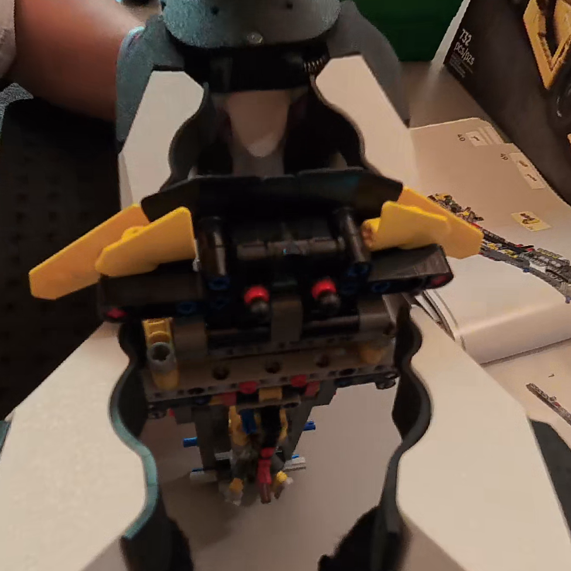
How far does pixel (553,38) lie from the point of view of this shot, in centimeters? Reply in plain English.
From the viewpoint of this photo, pixel (553,38) is 47.3 cm away.
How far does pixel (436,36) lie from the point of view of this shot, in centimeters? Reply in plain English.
From the viewpoint of this photo, pixel (436,36) is 58.0 cm away.
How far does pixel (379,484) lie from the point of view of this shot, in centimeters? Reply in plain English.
From the viewpoint of this photo, pixel (379,484) is 30.2 cm away.
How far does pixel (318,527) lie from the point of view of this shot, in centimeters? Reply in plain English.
From the viewpoint of this photo, pixel (318,527) is 28.1 cm away.
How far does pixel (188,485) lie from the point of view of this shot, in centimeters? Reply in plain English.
From the viewpoint of this photo, pixel (188,485) is 28.7 cm away.
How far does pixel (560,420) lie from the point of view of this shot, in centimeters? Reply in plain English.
From the viewpoint of this photo, pixel (560,420) is 34.1 cm away.
